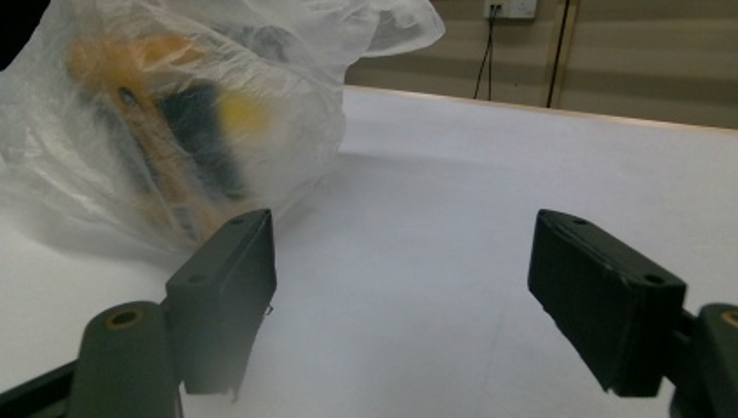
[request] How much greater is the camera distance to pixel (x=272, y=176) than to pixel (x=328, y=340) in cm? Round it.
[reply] Roughly 4 cm farther from the camera.
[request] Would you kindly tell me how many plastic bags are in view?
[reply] One plastic bag
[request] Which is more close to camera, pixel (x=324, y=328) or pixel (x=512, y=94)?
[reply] Pretty sure it's pixel (x=324, y=328).
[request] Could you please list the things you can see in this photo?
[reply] I can see a cloudy plastic bag with orange, dark and yellow contents, a white tabletop, dark gripper fingers, and a wall with a socket and cables.
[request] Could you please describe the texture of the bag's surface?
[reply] The bag's surface is thin, crinkled and wrinkled.
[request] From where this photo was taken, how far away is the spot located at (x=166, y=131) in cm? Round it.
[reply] Approximately 21 cm.
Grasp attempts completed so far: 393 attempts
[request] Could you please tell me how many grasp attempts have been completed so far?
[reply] So far, 393 grasp attempts have been completed.
